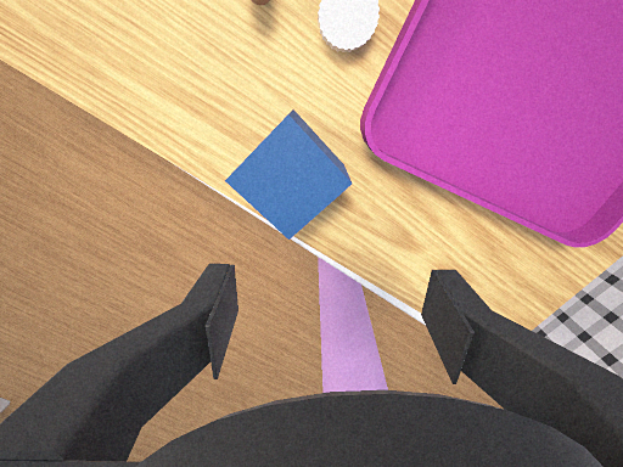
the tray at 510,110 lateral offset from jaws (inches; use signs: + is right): 5
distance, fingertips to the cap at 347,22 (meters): 0.17
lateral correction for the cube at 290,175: left
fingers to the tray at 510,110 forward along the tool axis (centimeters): 15
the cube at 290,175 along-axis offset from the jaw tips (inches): 4
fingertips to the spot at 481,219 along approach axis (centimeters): 15
